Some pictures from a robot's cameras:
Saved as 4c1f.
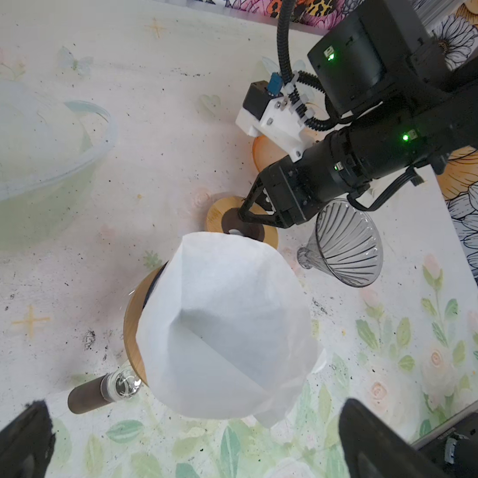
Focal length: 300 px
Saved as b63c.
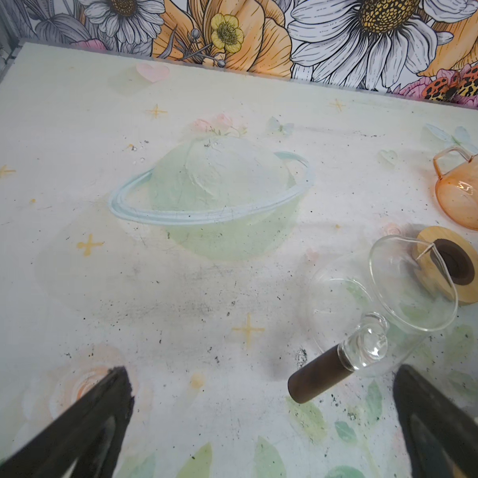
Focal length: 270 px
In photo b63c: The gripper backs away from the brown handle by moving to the left.
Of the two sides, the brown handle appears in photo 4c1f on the left.
